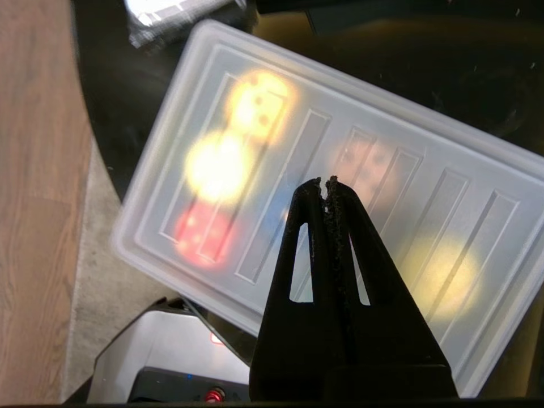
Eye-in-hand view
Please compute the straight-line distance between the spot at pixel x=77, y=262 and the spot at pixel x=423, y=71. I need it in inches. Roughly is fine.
The distance of the spot at pixel x=77, y=262 from the spot at pixel x=423, y=71 is about 36 inches.

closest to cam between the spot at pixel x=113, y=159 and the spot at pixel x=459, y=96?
Weighing the spot at pixel x=113, y=159 against the spot at pixel x=459, y=96 for camera distance, the nearer is the spot at pixel x=459, y=96.

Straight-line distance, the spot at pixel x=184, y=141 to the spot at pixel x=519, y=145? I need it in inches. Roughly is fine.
The distance from the spot at pixel x=184, y=141 to the spot at pixel x=519, y=145 is 10 inches.

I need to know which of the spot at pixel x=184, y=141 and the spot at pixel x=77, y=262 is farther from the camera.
Seen from the camera, of the spot at pixel x=184, y=141 and the spot at pixel x=77, y=262 the further one is the spot at pixel x=77, y=262.

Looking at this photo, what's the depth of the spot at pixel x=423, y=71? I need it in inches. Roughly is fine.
The estimated depth of the spot at pixel x=423, y=71 from the camera is 11 inches.

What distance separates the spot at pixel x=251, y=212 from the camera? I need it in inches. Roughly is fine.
The estimated depth of the spot at pixel x=251, y=212 from the camera is 10 inches.

